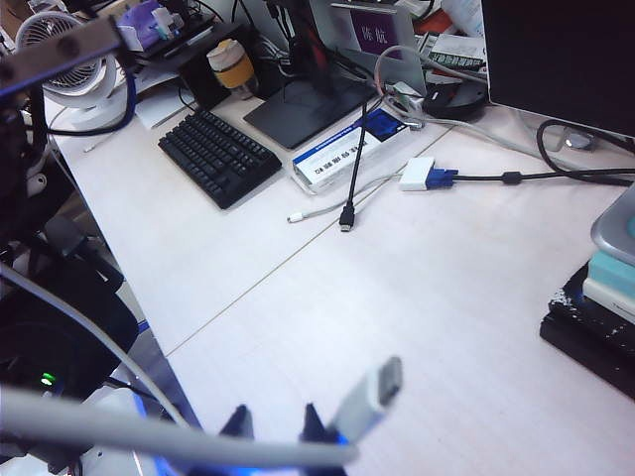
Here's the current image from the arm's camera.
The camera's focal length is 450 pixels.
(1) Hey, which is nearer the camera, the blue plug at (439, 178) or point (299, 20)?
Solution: Between the blue plug at (439, 178) and point (299, 20), the one more in the foreground is the blue plug at (439, 178).
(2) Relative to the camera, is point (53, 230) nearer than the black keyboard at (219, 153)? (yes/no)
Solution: no
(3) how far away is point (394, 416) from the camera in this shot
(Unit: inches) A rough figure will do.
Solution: The range from the camera to point (394, 416) is 17 in.
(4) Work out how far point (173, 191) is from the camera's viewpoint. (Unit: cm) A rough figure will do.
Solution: The distance from the camera to point (173, 191) is 90 cm.
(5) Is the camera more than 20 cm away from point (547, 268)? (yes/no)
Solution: yes
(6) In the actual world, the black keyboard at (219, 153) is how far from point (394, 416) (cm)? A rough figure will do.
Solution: The real-world distance between the black keyboard at (219, 153) and point (394, 416) is approximately 61 cm.
